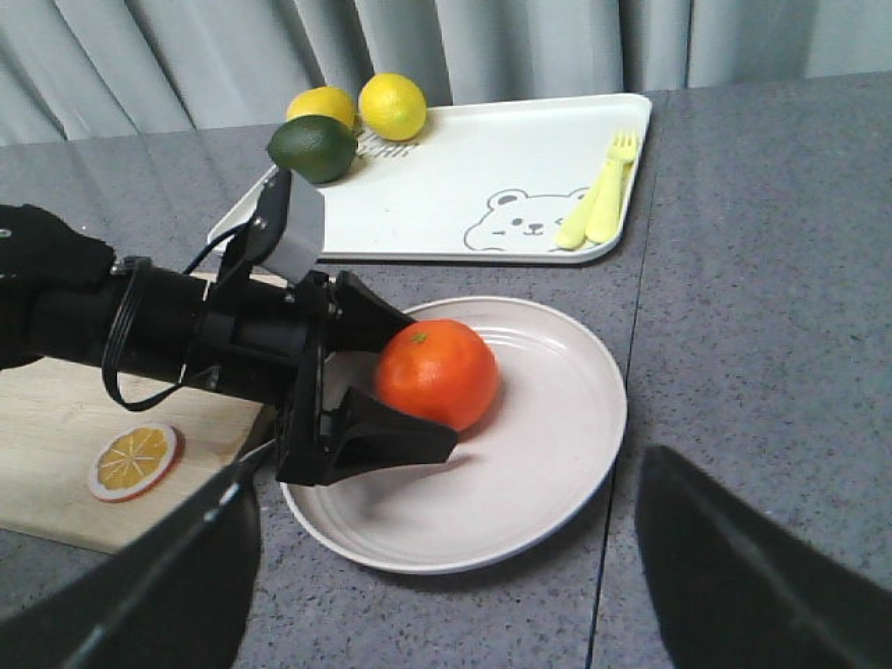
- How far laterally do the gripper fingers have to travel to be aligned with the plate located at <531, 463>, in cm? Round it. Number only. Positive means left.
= -4
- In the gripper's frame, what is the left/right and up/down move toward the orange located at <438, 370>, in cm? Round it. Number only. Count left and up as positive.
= 1, -8
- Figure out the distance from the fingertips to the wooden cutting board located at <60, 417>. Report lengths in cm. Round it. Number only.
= 45
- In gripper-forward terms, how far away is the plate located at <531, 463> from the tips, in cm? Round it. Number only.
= 22
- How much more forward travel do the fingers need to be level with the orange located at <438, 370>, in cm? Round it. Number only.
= 24
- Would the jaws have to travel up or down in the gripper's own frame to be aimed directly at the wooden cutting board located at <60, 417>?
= down
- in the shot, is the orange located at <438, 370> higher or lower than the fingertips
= higher
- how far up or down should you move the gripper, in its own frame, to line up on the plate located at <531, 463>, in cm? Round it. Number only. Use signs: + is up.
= -13
